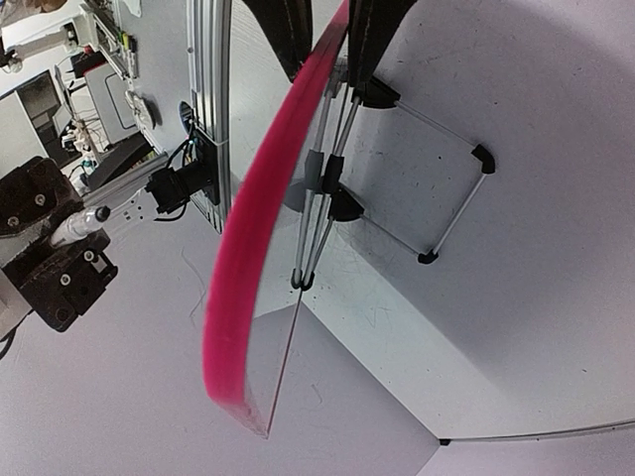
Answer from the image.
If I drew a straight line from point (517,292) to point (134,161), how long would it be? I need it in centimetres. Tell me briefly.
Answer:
I'd say 135.0 centimetres.
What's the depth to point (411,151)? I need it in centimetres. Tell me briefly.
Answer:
It's about 30.5 centimetres away.
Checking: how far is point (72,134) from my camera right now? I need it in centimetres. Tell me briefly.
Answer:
226.1 centimetres.
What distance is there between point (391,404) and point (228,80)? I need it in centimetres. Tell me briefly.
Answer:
Somewhere around 72.1 centimetres.
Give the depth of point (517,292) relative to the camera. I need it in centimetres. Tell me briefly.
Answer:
Maybe 29.7 centimetres.
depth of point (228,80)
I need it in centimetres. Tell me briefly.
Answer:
The camera is 46.2 centimetres from point (228,80).
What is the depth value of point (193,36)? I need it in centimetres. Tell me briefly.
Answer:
43.3 centimetres.
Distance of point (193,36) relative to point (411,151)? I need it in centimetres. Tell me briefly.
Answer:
Best guess: 39.5 centimetres.
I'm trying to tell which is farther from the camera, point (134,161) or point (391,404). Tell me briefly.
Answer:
The more distant is point (134,161).
